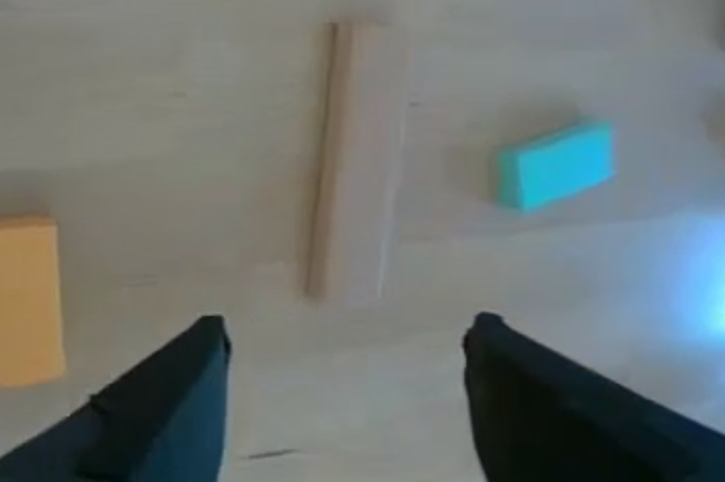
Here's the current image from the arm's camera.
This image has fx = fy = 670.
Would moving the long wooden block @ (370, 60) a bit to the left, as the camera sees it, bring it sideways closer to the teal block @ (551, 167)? No.
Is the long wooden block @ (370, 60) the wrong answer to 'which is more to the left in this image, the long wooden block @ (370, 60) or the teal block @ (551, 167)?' No.
